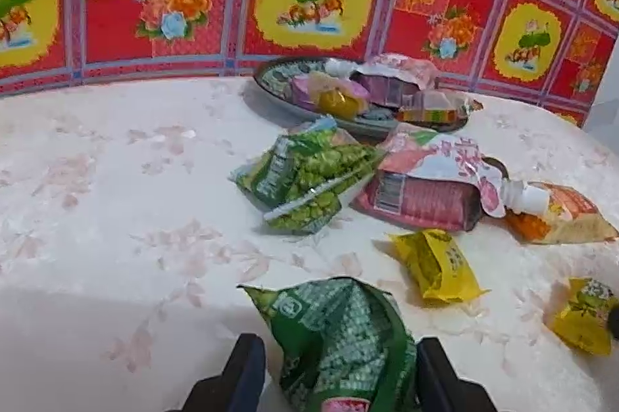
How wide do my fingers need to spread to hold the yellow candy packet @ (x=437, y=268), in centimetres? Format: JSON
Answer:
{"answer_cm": 2.6}
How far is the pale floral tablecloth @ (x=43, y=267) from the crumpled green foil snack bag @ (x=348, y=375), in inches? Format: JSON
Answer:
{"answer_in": 5.2}
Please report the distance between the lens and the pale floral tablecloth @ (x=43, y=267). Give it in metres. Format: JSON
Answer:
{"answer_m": 0.136}
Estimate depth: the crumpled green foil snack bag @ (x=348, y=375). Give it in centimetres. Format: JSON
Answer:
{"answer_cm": 9.8}
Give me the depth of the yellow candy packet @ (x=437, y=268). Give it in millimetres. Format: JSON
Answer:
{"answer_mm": 158}
